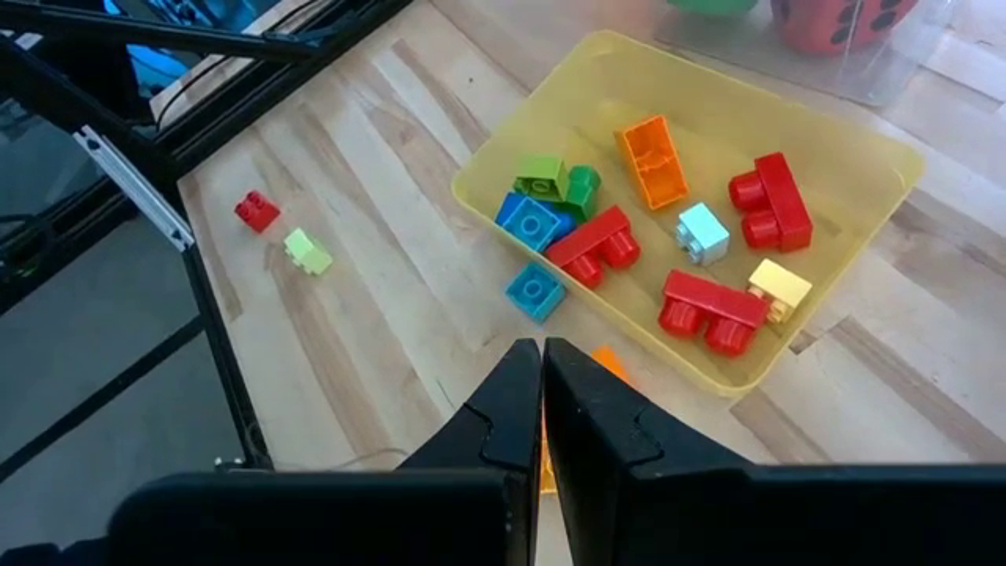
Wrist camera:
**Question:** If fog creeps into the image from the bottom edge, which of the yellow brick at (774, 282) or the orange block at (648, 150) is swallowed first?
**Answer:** The yellow brick.

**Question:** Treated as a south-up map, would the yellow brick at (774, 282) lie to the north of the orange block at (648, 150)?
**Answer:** Yes.

